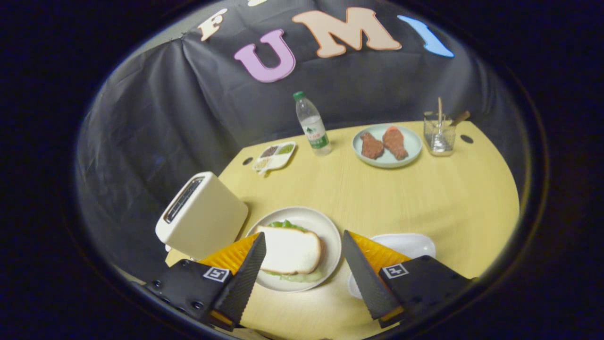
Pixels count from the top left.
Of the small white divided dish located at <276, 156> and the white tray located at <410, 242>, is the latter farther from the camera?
no
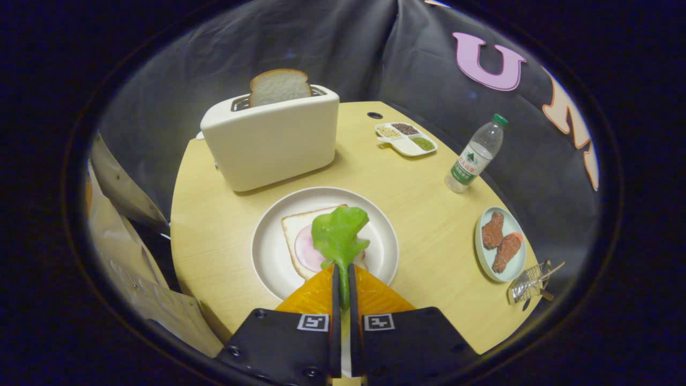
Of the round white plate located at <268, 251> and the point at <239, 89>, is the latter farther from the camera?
yes
